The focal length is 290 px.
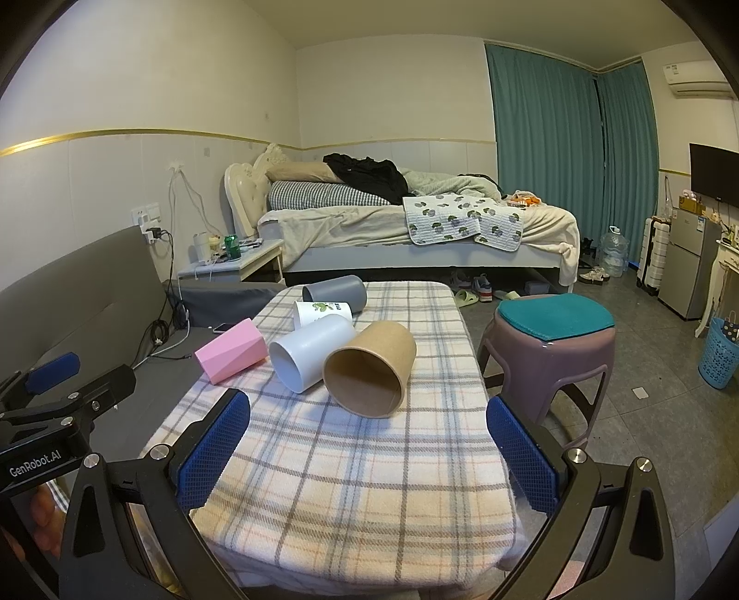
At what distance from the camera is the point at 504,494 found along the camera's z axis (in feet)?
0.609

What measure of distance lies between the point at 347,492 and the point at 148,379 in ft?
2.568

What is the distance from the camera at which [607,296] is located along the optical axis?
1.598 metres

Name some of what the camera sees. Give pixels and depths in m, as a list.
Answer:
- plaid-covered table (351, 485): 0.216 m
- purple stool (550, 347): 0.456 m
- brown paper cup (370, 372): 0.352 m
- plain white cup (312, 353): 0.322 m
- pink faceted cup (231, 351): 0.349 m
- grey cup (337, 292): 0.484 m

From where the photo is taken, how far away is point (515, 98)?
2.157 metres

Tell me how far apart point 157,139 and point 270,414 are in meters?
1.380

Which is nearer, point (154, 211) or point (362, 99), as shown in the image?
point (154, 211)

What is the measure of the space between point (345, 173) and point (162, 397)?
5.327 feet

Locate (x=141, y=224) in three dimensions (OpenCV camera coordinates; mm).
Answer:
(-929, -350, 848)

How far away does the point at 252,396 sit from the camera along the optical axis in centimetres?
32.9

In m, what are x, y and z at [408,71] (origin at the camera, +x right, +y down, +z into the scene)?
(0.413, -2.503, 2.181)

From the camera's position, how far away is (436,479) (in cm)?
21.3

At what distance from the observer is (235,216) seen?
148.8 cm

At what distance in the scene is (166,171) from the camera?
0.974 meters

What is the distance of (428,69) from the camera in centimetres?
214.5

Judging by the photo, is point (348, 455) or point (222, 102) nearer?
point (348, 455)

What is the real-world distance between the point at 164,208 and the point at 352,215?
997mm

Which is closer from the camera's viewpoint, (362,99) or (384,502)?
(384,502)
